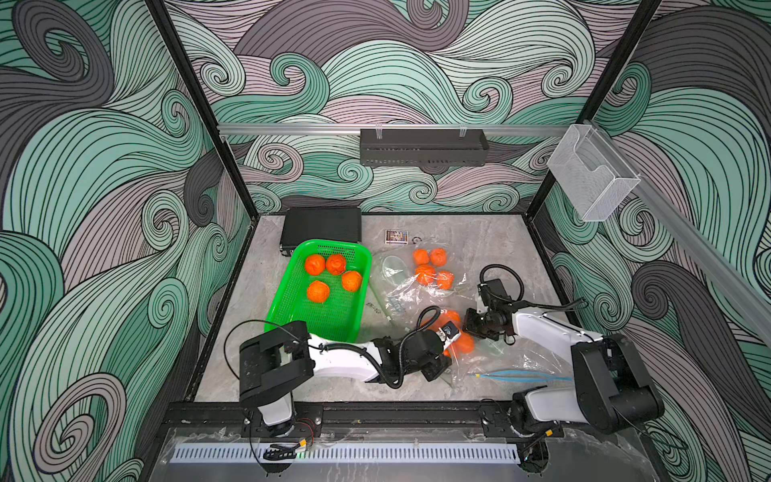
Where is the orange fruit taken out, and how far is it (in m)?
(315, 264), 0.987 m
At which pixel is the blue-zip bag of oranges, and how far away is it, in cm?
(496, 367), 83.6 cm
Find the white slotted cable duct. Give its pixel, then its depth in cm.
(316, 454), 71.0 cm
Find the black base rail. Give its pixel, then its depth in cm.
(307, 417), 74.5 cm
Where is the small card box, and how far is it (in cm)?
(392, 237), 113.5 cm
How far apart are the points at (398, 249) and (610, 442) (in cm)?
77.5
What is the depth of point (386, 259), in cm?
103.9
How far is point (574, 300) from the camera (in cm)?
101.3
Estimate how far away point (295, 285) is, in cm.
96.8
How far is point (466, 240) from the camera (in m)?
1.15
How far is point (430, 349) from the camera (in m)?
0.60
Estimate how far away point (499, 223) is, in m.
1.21
